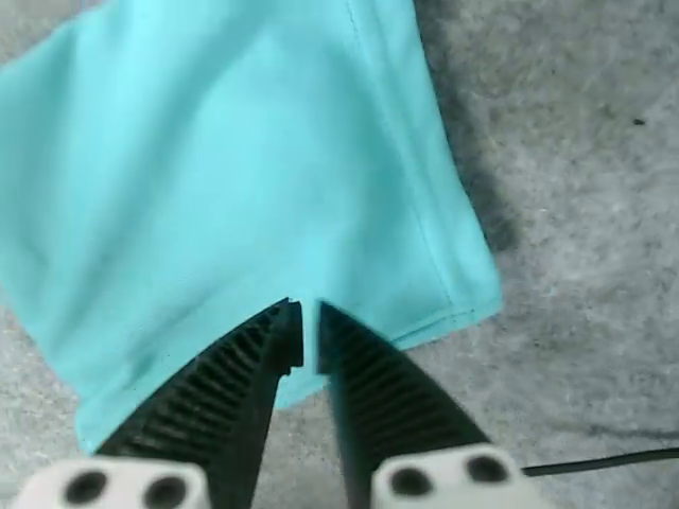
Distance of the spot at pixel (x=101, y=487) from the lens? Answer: The camera sees the spot at pixel (x=101, y=487) at a depth of 75 mm.
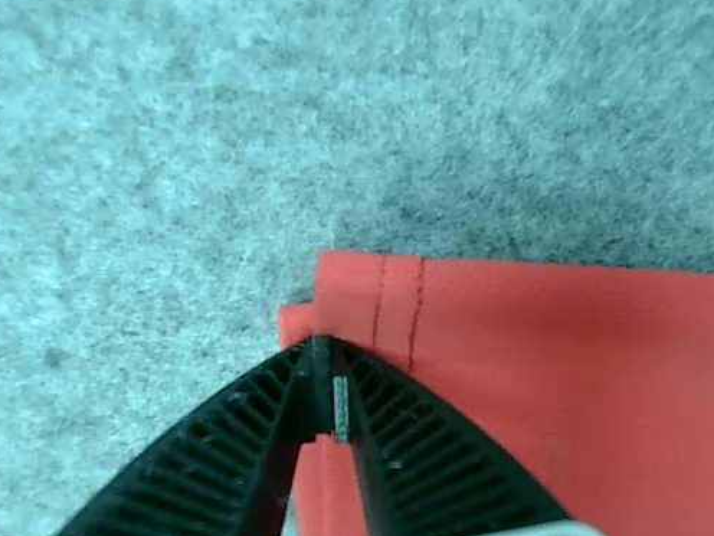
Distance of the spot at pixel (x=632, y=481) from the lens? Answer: The camera sees the spot at pixel (x=632, y=481) at a depth of 129 mm.
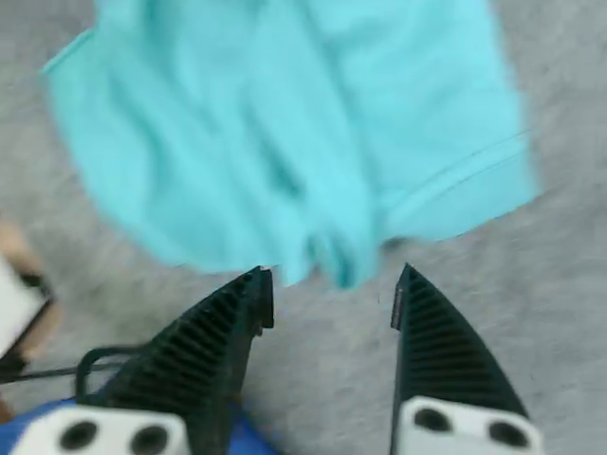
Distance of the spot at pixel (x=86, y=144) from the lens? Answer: The camera sees the spot at pixel (x=86, y=144) at a depth of 200 mm.
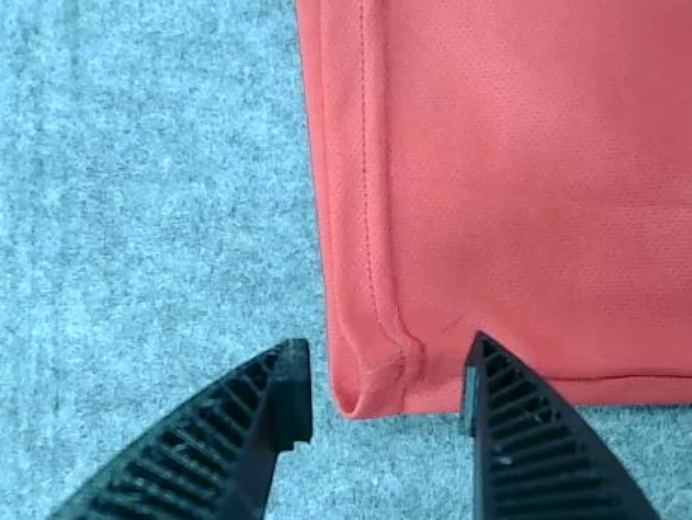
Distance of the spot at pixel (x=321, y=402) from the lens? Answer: The camera sees the spot at pixel (x=321, y=402) at a depth of 194 mm.
